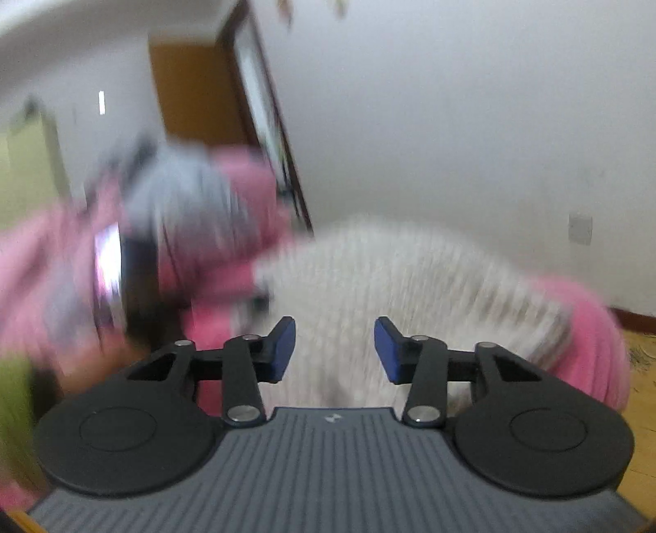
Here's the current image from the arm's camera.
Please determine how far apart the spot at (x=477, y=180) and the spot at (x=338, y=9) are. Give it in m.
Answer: ~1.006 metres
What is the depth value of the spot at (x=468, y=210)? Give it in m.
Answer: 1.073 metres.
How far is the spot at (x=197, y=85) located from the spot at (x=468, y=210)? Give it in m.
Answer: Looks like 2.309 metres.
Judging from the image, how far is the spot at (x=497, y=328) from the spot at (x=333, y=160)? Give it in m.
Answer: It comes to 1.580 metres.
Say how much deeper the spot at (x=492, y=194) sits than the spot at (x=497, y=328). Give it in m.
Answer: I'd say 0.789 metres.
